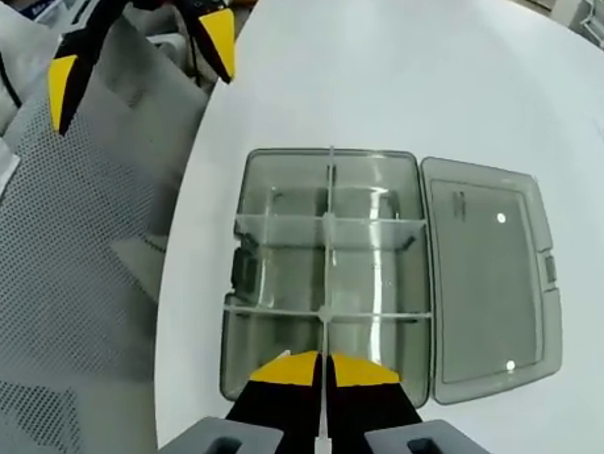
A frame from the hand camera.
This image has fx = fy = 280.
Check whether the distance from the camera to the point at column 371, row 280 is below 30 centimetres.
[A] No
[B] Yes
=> [B]
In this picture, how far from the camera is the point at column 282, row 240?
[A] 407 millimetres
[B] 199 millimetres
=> [B]
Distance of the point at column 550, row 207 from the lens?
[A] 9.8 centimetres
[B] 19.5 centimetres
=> [B]
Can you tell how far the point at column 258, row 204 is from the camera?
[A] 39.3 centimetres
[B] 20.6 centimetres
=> [B]
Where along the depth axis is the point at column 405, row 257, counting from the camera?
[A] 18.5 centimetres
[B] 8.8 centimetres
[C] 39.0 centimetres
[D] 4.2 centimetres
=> [A]
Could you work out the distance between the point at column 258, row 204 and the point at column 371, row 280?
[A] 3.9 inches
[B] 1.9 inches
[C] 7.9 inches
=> [A]
